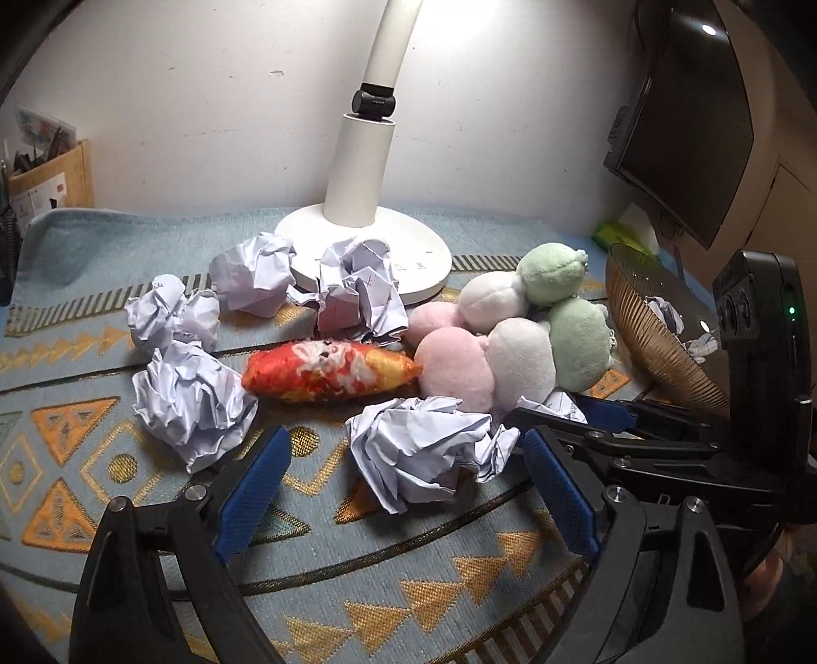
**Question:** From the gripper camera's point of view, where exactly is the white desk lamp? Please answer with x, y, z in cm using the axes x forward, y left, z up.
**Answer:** (25.7, 4.8, 11.2)

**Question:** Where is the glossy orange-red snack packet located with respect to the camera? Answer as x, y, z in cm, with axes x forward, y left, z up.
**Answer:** (12.8, 4.5, -1.2)

